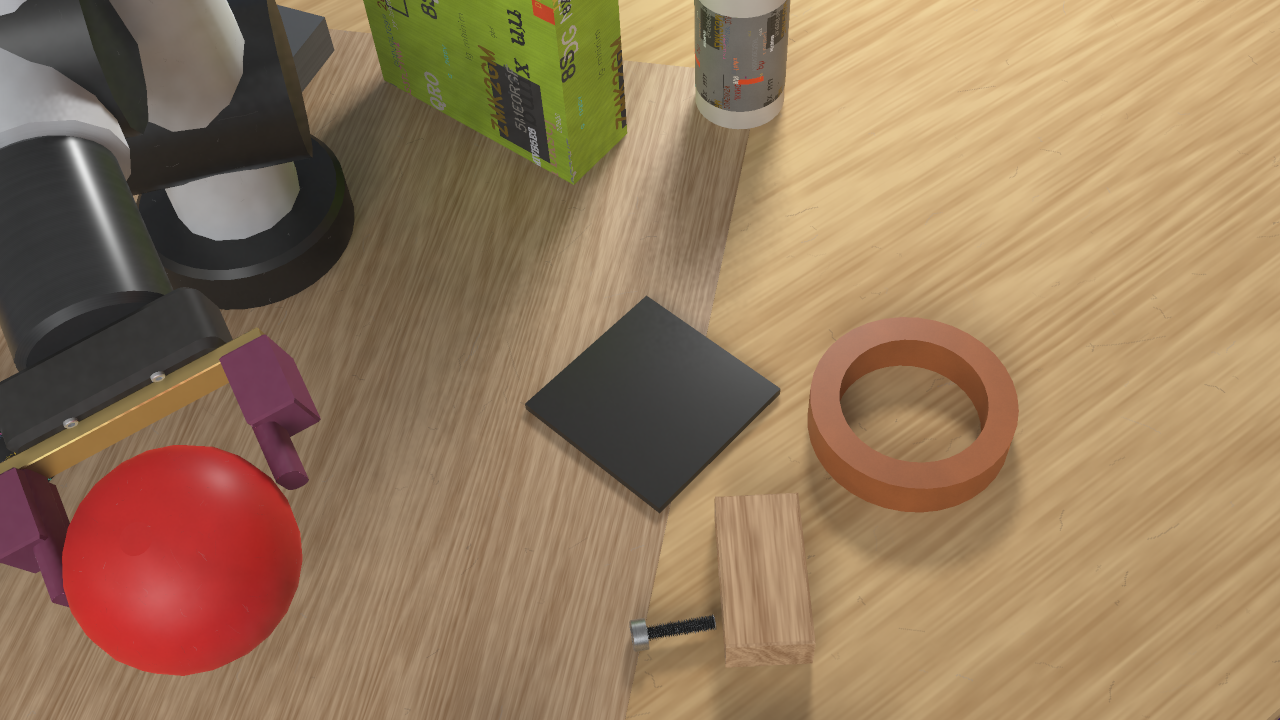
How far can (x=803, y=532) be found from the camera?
0.686m

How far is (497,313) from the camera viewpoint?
77.4cm

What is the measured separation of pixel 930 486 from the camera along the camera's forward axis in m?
0.671

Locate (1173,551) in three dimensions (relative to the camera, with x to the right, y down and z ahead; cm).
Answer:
(26.3, 9.5, 67.1)

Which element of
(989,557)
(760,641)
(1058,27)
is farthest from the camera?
(1058,27)

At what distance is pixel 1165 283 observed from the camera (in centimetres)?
76.7

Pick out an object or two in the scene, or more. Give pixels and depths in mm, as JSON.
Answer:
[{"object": "block", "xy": [763, 581], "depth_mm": 643}, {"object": "bolt", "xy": [666, 629], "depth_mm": 647}]

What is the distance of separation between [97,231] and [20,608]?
0.282 m

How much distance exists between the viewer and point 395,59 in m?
0.860

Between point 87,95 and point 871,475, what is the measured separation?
1.295 feet

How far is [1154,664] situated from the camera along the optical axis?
638 mm

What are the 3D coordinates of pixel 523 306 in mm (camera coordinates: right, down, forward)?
(-66, -31, 776)

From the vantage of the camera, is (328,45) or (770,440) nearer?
(770,440)

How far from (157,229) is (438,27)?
0.655ft

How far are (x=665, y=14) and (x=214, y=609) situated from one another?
23.50 inches

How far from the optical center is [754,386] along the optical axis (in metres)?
0.731

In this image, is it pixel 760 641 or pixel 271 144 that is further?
pixel 271 144

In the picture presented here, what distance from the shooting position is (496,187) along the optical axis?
830 millimetres
